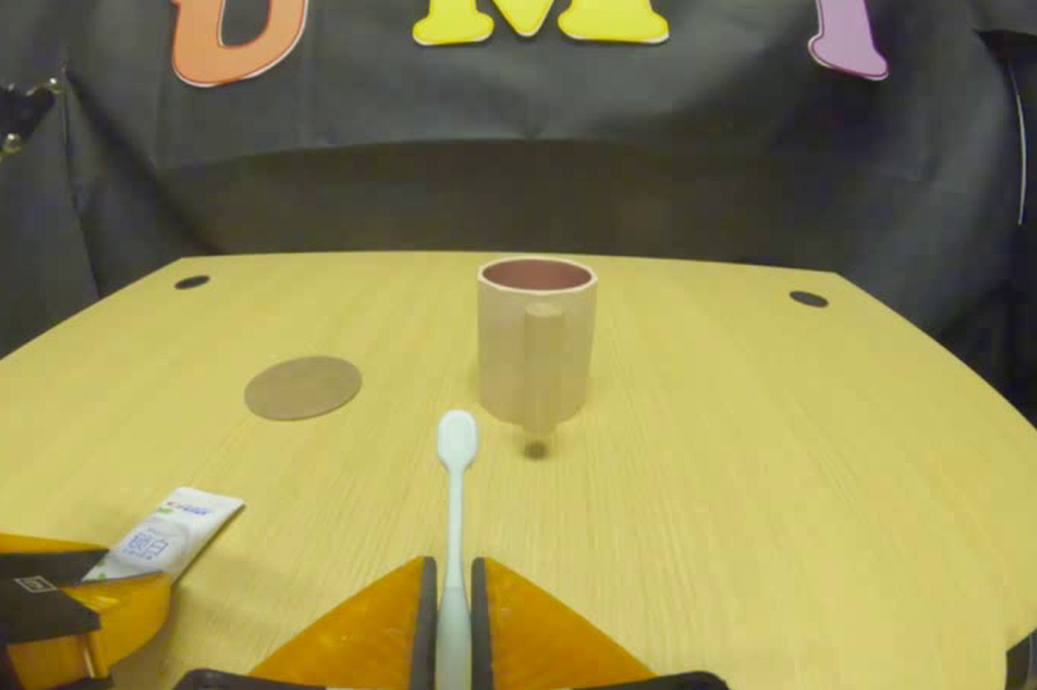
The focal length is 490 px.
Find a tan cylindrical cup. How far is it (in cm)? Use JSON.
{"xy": [516, 368], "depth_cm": 28.7}
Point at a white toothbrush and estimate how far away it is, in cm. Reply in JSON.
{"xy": [454, 430], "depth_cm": 20.0}
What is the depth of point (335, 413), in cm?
32.7
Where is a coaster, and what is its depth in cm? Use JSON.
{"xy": [310, 384], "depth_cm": 36.3}
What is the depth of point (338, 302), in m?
0.513
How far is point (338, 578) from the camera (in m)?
0.202
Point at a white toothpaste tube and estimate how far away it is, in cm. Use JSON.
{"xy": [167, 537], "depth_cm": 18.9}
